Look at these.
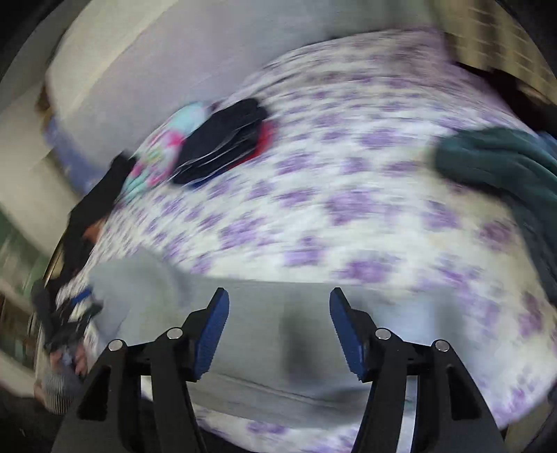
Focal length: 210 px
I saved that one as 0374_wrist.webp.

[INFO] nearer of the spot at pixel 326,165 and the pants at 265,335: The pants at 265,335.
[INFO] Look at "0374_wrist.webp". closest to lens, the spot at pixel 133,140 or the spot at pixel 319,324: The spot at pixel 319,324.
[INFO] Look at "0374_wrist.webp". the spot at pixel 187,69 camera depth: 64cm.
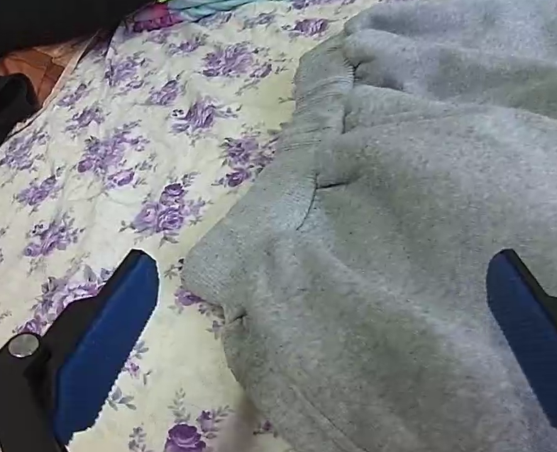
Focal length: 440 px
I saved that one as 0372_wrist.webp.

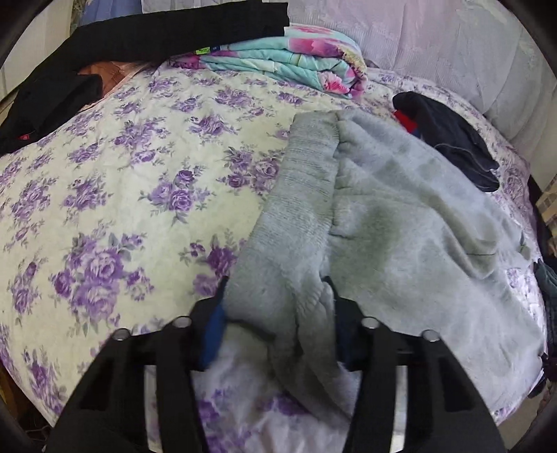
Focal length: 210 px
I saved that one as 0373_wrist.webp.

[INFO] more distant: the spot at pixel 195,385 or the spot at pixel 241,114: The spot at pixel 241,114.
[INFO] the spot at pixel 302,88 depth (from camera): 33cm.
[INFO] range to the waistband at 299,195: 14cm.
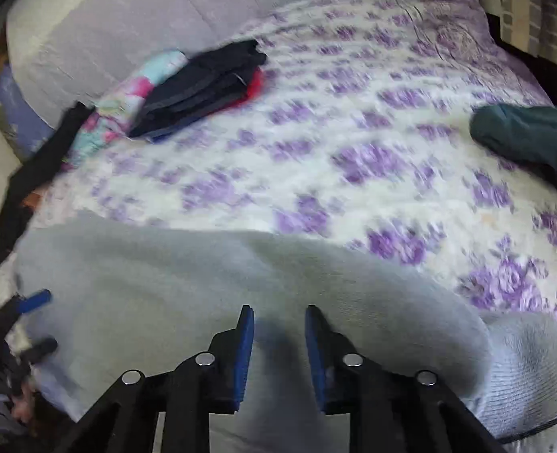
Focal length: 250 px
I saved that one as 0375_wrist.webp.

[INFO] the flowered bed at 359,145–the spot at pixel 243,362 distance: 22cm.
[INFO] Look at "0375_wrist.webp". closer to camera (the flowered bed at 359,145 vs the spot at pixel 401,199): The spot at pixel 401,199.
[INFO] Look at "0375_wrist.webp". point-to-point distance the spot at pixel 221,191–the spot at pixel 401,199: 17cm.
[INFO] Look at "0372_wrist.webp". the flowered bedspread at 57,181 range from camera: 35cm.
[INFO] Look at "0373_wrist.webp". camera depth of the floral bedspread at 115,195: 14cm.
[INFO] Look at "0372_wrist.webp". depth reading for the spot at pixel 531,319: 8cm.
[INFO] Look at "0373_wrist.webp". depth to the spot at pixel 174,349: 6cm.
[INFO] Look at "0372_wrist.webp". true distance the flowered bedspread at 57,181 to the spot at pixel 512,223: 34cm.
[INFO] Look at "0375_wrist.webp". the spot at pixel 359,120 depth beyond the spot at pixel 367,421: 22cm.
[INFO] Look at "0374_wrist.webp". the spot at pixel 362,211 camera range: 24cm.
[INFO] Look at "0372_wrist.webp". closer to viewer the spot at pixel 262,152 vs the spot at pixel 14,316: The spot at pixel 14,316.
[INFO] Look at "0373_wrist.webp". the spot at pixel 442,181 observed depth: 24cm.
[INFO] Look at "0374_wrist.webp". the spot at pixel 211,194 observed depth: 43cm.
